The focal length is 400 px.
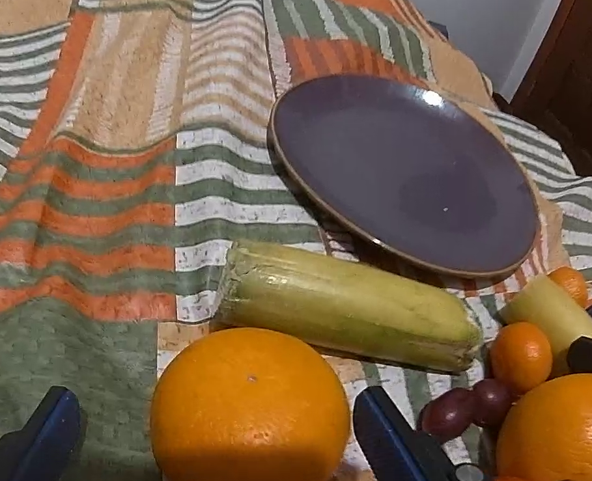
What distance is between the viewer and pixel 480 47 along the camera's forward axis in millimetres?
1715

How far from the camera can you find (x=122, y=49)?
270 millimetres

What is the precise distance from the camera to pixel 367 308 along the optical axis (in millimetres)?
148

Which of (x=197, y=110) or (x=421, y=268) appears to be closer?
(x=421, y=268)

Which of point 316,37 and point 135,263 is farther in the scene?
point 316,37

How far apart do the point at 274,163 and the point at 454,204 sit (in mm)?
120

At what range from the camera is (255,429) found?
9.7 cm

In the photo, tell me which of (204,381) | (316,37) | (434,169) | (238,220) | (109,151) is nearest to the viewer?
(204,381)

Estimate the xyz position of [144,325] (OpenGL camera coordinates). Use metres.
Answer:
(-0.062, -0.034, -0.153)

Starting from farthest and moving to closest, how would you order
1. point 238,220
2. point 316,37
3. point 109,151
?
point 316,37 > point 109,151 > point 238,220

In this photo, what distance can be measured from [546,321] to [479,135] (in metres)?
0.18

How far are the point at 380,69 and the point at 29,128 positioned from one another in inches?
12.88

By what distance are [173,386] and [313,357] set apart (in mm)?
45

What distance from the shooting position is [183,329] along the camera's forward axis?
156 millimetres

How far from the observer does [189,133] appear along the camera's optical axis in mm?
216

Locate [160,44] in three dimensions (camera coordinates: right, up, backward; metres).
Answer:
(-0.105, 0.168, -0.295)

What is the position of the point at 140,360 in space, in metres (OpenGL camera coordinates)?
(-0.059, -0.046, -0.141)

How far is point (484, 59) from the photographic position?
1.79m

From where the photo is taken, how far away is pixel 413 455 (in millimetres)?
79

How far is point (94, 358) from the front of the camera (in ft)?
0.43

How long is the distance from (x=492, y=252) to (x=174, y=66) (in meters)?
0.26

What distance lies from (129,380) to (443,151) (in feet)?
0.85

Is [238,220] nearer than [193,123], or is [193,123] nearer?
[238,220]
